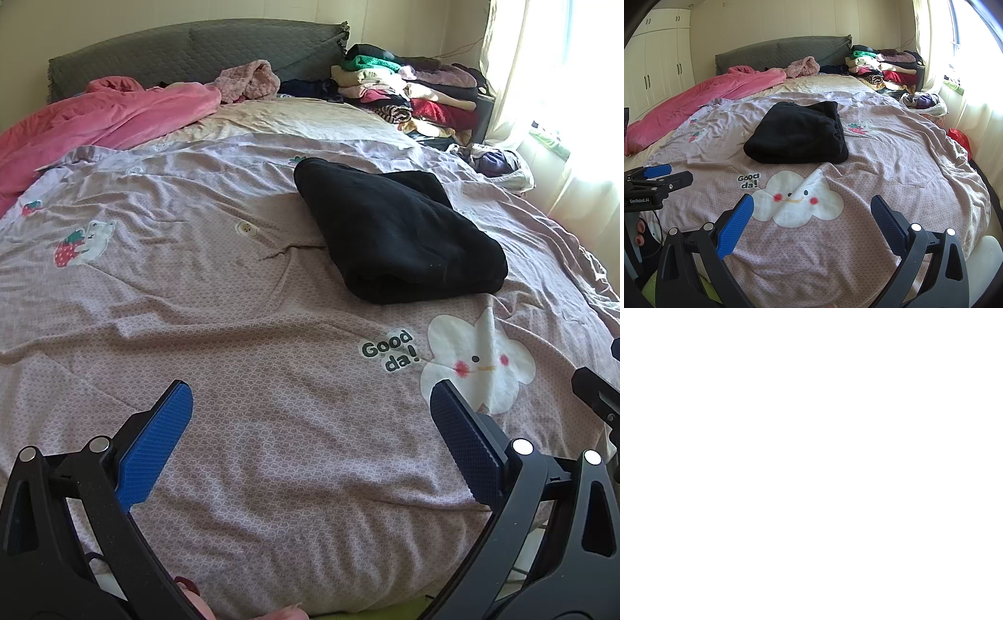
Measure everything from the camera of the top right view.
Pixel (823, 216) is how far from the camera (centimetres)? 18.7 centimetres
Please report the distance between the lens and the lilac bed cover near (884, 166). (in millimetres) 237 millimetres
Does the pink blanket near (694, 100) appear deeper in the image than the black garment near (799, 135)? yes
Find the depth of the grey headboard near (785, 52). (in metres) 1.672 metres
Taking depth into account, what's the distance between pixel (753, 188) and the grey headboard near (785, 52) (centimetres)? 213.3 centimetres
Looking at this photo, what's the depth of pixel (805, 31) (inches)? 64.6 inches
